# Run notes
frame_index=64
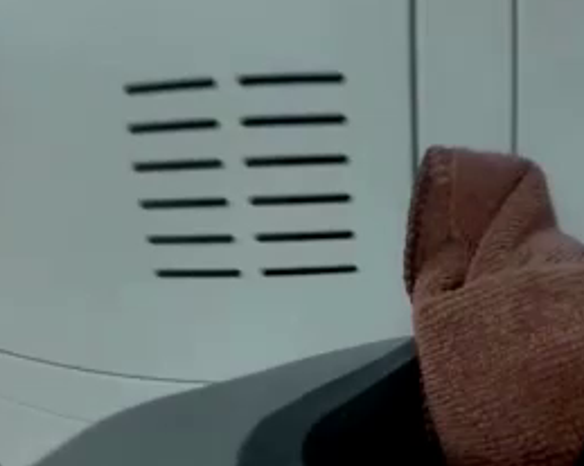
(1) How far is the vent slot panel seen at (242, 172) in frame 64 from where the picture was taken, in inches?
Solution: 13.3 in.
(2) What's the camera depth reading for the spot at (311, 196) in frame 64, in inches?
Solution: 13.0 in.
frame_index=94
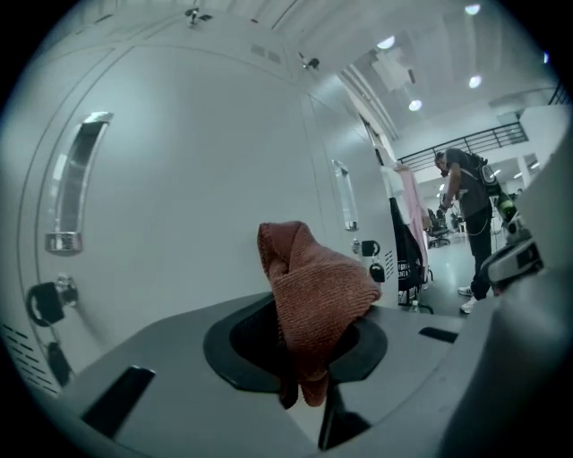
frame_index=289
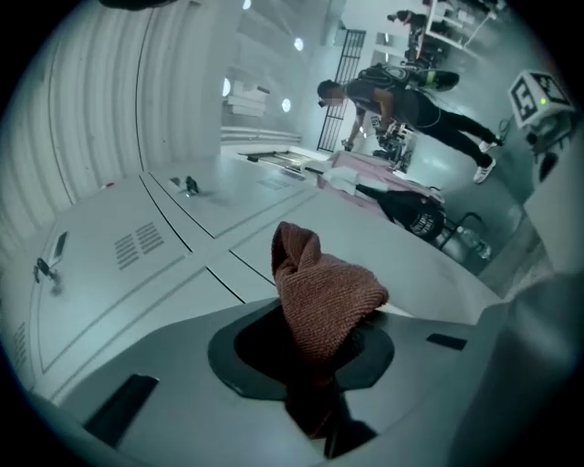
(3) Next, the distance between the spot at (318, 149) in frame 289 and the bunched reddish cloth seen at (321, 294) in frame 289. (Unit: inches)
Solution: 243.1 in.
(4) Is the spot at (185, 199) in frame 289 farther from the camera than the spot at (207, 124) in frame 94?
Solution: Yes.
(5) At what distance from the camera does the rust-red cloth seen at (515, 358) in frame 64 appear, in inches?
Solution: 2.5 in.
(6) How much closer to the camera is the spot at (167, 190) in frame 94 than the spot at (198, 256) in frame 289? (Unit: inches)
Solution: 2.5 in.
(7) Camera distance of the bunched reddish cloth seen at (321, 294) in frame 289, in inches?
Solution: 2.6 in.
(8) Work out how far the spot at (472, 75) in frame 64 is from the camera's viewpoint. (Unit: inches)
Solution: 10.2 in.
